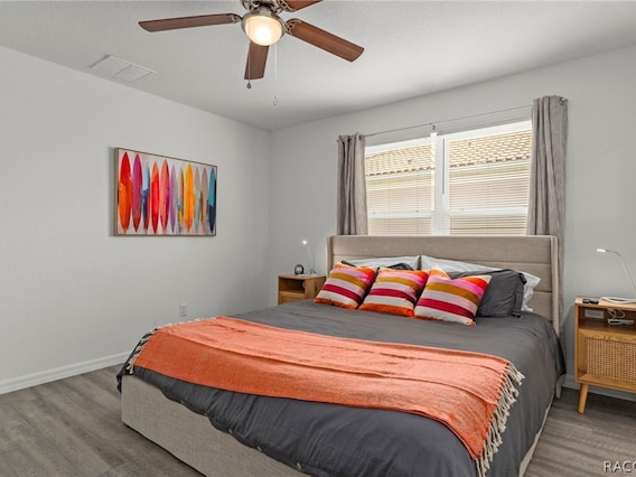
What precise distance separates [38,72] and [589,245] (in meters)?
4.61

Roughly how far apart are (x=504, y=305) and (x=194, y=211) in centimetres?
324

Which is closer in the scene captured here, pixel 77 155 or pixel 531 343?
pixel 531 343

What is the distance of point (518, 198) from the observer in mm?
3349

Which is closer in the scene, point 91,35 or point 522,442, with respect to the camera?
point 522,442

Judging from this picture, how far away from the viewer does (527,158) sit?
130 inches

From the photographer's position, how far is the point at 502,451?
1.44m

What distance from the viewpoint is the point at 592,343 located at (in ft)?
8.22

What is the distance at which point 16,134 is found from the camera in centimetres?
316

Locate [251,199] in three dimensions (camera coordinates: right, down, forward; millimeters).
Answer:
(-853, -498, 5074)

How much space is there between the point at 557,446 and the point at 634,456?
373 millimetres

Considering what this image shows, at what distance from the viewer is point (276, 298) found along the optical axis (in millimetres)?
5211

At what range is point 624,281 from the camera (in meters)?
2.82

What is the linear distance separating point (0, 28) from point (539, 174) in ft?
13.5

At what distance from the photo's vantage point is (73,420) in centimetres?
259

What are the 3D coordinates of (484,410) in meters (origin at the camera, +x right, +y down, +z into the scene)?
(0.61, 0.63, 1.42)

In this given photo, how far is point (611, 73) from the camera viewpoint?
2900 millimetres

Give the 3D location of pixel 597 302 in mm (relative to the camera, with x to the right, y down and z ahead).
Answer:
(1894, 436, 2573)

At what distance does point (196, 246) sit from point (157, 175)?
88 cm

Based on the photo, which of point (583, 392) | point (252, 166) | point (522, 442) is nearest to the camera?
point (522, 442)

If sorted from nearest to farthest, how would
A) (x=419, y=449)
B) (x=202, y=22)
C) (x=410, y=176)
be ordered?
(x=419, y=449) < (x=202, y=22) < (x=410, y=176)

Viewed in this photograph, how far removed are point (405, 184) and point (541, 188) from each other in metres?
1.32

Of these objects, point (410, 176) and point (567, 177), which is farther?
point (410, 176)
